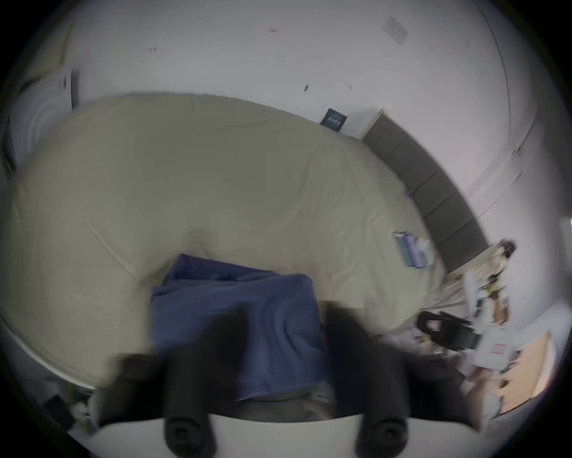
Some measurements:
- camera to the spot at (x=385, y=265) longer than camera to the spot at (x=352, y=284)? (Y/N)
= Y
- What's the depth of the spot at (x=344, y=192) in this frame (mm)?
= 590
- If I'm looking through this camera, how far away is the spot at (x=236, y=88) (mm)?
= 751
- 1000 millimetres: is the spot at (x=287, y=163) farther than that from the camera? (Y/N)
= N
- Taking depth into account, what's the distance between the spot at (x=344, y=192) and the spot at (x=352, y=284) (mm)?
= 347
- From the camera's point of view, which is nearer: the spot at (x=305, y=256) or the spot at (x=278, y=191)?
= spot at (x=305, y=256)
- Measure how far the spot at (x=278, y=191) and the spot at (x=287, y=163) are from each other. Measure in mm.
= 145
